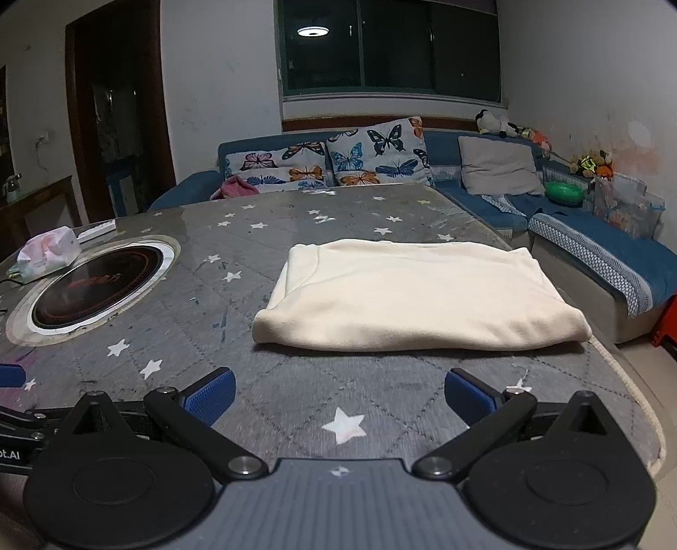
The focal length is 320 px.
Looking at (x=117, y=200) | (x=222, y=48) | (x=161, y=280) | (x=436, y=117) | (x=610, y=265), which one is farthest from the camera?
(x=117, y=200)

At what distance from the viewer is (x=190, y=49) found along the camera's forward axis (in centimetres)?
156.7

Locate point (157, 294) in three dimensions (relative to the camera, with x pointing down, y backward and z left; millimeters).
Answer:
(20, -328, 206)

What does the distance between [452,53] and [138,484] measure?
325.2 centimetres

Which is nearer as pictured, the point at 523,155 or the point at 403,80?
the point at 523,155

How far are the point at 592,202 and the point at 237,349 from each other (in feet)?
6.839

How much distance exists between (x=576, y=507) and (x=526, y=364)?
8.12 inches

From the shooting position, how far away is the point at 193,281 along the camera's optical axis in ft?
1.142

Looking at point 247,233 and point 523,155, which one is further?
point 523,155

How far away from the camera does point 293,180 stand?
69.78 inches

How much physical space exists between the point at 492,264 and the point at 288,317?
20.6 centimetres

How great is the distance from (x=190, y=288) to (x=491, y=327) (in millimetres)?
303

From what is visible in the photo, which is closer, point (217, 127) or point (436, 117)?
point (217, 127)

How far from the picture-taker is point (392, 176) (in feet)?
6.027

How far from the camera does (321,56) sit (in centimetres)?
227.9

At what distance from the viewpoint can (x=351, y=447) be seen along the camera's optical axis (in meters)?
0.165

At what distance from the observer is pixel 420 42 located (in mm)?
2267

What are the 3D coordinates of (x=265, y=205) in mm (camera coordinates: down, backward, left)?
(-133, -594, 137)

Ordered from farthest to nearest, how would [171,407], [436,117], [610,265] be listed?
1. [436,117]
2. [610,265]
3. [171,407]

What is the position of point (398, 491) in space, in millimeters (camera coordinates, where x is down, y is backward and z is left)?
(37, -47, -11)

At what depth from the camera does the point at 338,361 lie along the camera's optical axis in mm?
229

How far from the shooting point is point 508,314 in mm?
225

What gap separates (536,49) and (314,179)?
2.188 metres
